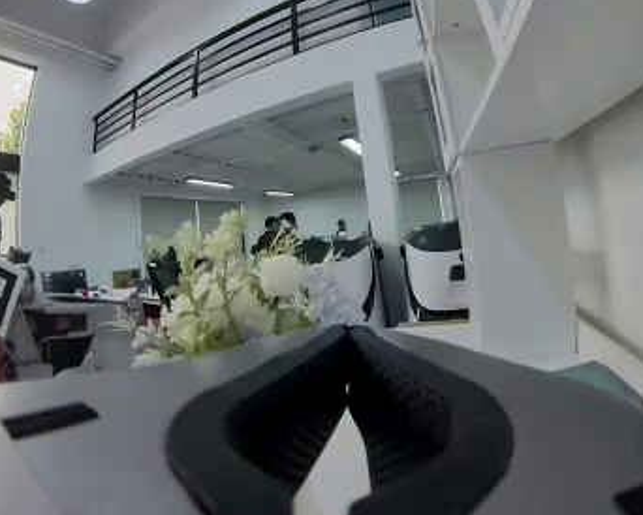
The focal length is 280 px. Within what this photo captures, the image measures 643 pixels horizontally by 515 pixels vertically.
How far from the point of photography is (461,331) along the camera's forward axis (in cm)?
84.1

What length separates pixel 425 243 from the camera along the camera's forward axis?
4.372 ft

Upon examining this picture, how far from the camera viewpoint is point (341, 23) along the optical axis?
2.06m

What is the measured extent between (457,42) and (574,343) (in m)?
0.77

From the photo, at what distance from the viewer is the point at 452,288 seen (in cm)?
126.7

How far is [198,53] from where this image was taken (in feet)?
8.78

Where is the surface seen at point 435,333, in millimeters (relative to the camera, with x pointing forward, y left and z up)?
(870, -355, -253)

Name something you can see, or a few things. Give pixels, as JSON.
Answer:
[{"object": "flowers", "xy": [213, 286]}]

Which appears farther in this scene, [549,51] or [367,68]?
[367,68]

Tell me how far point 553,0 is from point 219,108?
3.10m

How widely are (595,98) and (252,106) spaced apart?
2.69 m

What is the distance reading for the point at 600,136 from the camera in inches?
14.77

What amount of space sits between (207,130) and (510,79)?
10.183 ft

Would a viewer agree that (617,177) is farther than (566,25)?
Yes

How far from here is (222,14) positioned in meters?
2.53

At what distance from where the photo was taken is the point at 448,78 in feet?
1.73

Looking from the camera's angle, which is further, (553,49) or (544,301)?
(544,301)

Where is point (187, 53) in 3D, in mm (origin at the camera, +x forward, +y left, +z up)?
(2759, 1738, 2392)
